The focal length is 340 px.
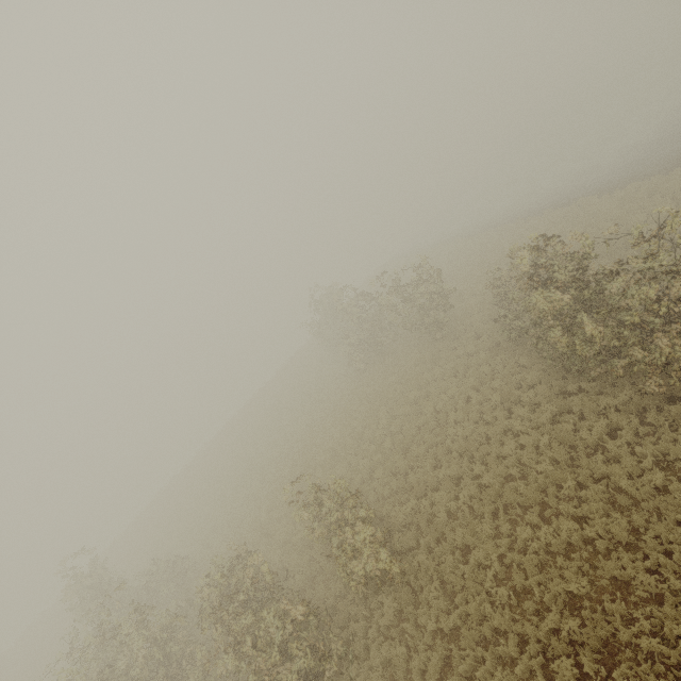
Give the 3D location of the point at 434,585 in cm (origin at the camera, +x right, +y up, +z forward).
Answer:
(302, -787, 1093)

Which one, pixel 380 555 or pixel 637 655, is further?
pixel 380 555

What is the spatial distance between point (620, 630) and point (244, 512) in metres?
20.3

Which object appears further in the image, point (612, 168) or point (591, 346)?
point (612, 168)

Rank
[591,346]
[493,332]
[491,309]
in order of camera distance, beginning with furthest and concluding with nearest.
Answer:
[491,309] > [493,332] > [591,346]

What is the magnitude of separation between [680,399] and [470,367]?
27.4 feet

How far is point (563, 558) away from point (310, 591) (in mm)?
9878

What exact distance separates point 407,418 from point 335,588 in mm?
8472

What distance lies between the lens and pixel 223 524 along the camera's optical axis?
23594 millimetres

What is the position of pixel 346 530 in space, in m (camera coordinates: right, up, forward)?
(0.21, -6.84, 12.27)

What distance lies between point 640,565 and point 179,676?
15.5m

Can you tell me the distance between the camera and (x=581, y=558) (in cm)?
943

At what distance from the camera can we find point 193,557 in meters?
23.3

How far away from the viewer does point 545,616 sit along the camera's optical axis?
29.4 feet

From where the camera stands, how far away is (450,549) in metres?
11.9

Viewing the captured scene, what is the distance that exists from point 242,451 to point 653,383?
2852cm

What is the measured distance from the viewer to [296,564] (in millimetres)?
15938

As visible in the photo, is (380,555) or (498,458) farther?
(498,458)

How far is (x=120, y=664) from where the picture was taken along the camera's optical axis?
11422mm

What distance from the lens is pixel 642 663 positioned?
731 centimetres

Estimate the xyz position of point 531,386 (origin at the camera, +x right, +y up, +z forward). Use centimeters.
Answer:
(841, -204, 1499)

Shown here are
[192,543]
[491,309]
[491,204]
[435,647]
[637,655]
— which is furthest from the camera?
[491,204]

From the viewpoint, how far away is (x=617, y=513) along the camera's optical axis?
9633 mm
